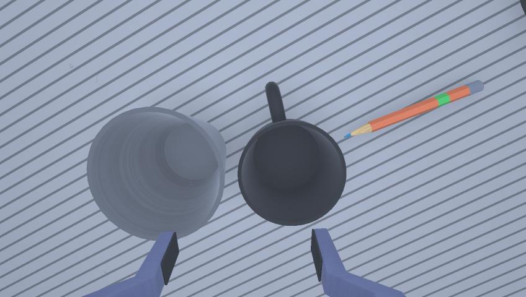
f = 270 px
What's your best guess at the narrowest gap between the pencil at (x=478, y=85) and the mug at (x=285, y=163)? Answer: 2.2 centimetres
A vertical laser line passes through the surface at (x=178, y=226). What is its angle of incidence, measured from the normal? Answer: 81 degrees
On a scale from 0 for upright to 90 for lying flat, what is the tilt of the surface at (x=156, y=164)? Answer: 9 degrees
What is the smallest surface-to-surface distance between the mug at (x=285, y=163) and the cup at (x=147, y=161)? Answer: 0.8 centimetres
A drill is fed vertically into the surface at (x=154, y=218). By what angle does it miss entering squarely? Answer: 81 degrees
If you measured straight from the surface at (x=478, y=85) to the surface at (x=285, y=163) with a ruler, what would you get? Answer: 17.2 centimetres
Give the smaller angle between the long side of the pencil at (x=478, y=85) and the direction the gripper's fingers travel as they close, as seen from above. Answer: 21 degrees
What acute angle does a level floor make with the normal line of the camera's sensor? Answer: 80 degrees
